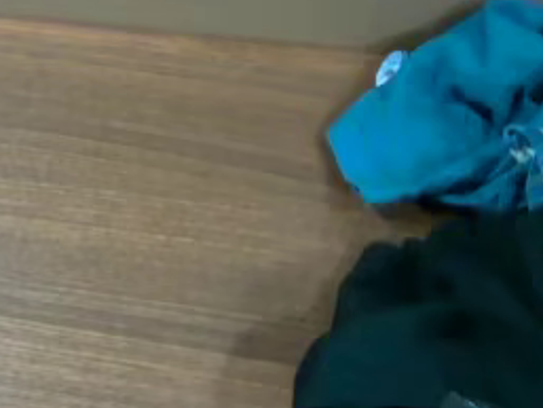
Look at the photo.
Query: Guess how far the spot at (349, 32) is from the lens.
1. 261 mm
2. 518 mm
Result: 2
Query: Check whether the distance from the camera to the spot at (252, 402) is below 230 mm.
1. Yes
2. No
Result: 2
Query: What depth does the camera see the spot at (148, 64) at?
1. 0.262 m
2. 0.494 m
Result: 2
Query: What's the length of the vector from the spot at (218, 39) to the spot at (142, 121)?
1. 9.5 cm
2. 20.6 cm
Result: 1
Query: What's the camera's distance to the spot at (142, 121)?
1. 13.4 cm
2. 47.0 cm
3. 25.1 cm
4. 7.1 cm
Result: 2
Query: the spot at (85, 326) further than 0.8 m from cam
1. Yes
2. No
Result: 2
